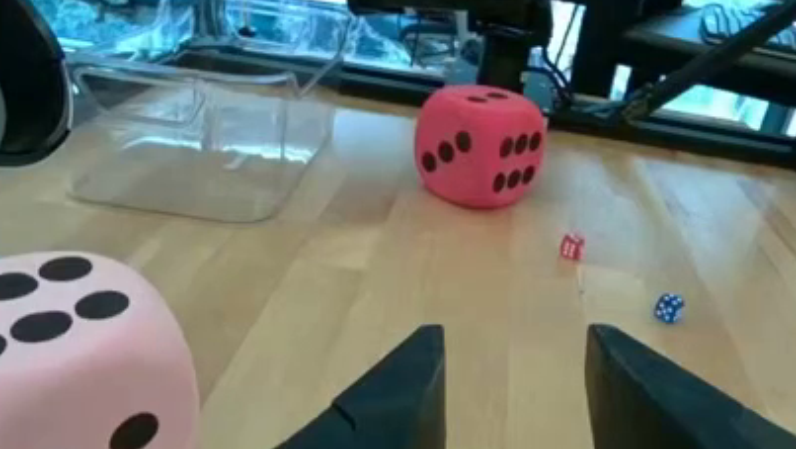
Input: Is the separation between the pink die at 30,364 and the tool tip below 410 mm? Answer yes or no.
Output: Yes
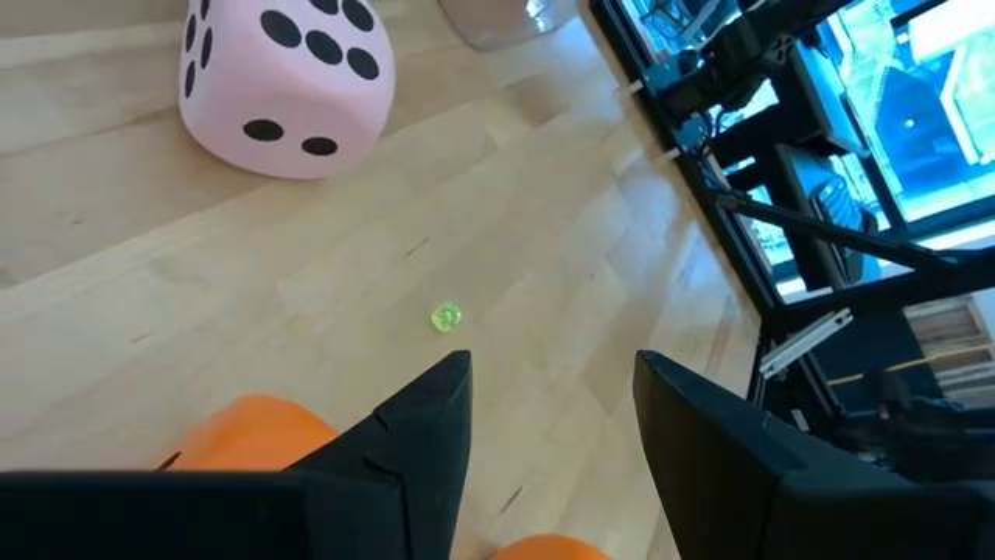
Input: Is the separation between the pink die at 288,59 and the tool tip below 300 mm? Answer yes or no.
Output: Yes
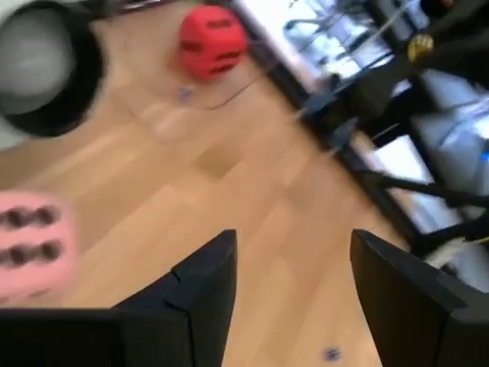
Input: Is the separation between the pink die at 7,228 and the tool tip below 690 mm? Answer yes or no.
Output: Yes
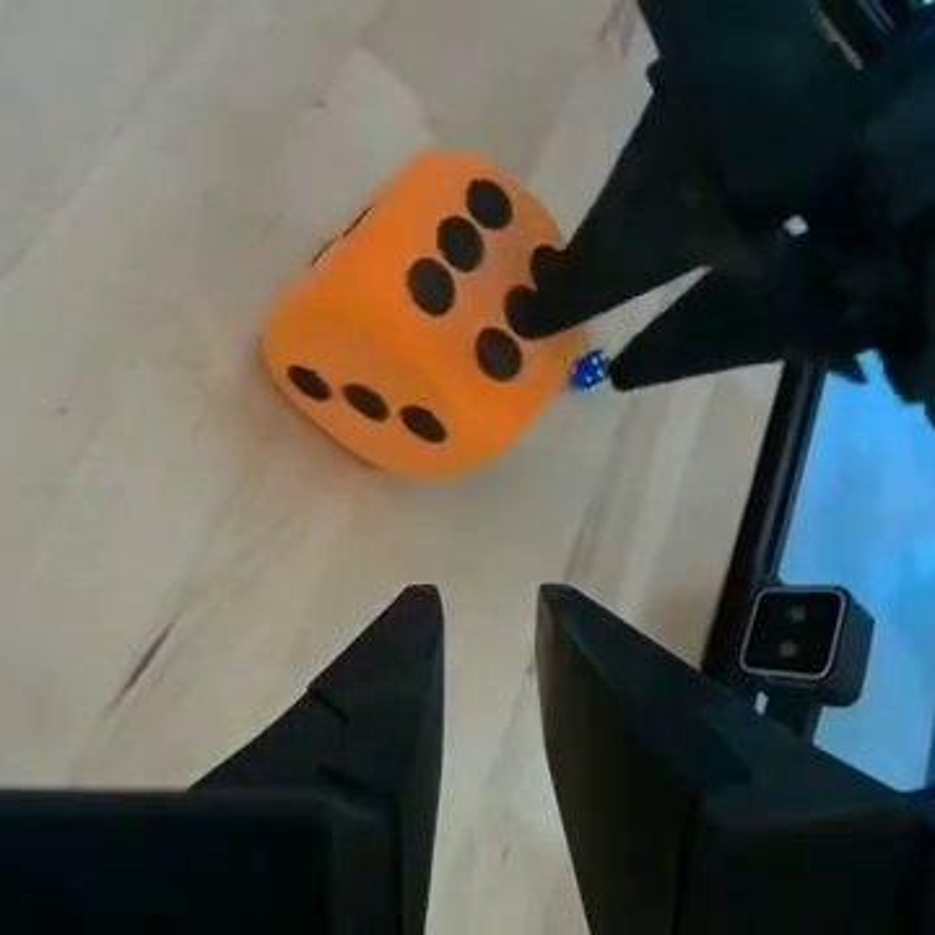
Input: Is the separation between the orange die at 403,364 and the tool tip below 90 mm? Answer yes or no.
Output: No
